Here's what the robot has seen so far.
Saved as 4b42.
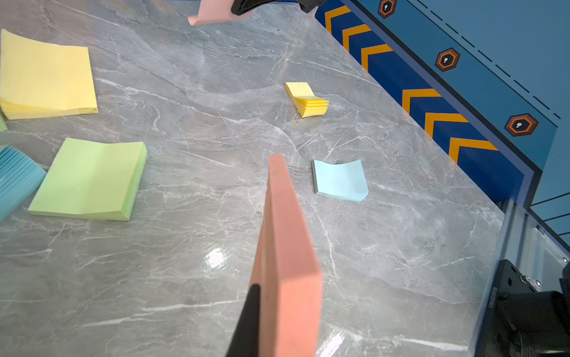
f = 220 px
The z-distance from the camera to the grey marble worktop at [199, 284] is 214 mm.
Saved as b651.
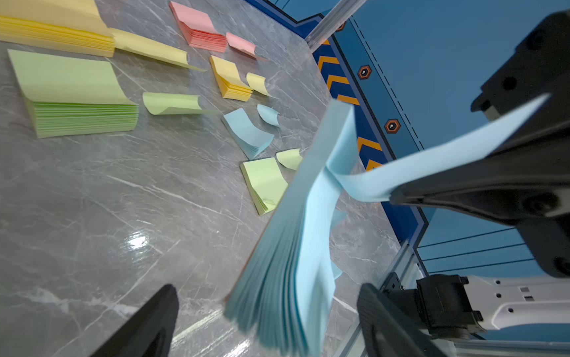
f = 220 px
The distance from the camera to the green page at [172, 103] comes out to 266 mm.
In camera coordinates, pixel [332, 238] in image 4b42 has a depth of 304 mm.
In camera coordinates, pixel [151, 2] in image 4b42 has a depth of 381 mm.
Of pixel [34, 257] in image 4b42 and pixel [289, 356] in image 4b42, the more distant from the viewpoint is pixel [34, 257] in image 4b42.
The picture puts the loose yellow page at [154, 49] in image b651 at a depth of 278 mm.
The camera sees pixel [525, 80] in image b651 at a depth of 124 mm.
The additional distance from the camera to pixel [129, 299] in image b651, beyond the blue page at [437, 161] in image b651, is 86 mm.
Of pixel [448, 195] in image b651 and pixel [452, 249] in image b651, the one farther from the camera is pixel [452, 249] in image b651.
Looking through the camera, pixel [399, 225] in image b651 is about 742 mm away.
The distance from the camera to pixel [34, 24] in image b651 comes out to 179 mm.
